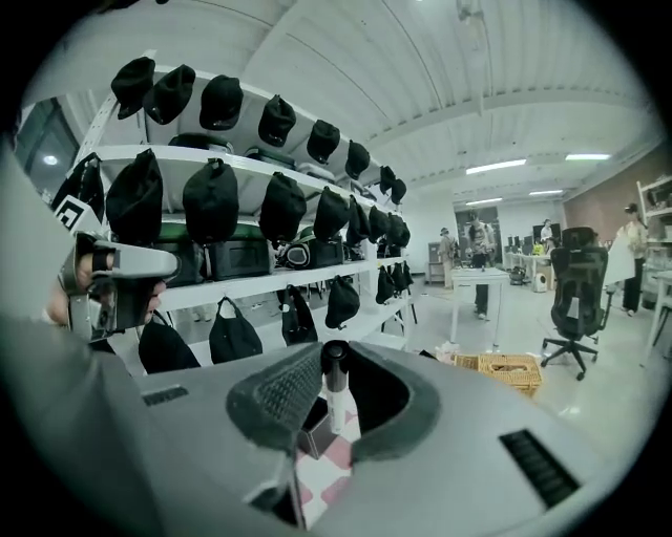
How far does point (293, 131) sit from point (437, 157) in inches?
120.88

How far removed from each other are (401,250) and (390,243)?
1.009 feet

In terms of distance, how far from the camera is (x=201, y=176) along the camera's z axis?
0.320 metres

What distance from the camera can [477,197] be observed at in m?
3.129

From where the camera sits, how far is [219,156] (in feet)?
1.226

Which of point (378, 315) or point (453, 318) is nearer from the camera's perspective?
point (378, 315)

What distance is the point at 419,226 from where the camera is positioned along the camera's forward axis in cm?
410.5

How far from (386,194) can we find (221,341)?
4.674 ft

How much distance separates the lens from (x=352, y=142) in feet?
2.794

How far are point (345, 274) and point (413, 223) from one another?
424.5 centimetres

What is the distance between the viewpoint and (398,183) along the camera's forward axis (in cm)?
126.3

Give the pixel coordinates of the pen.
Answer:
[336,404]

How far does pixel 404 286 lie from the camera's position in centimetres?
120.3

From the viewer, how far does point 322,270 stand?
0.682 m

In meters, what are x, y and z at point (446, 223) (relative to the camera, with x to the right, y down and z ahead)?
(2.979, -1.123, 3.648)

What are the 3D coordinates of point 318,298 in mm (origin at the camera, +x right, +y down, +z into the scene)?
(-381, 756, 3616)

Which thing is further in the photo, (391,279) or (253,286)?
(391,279)
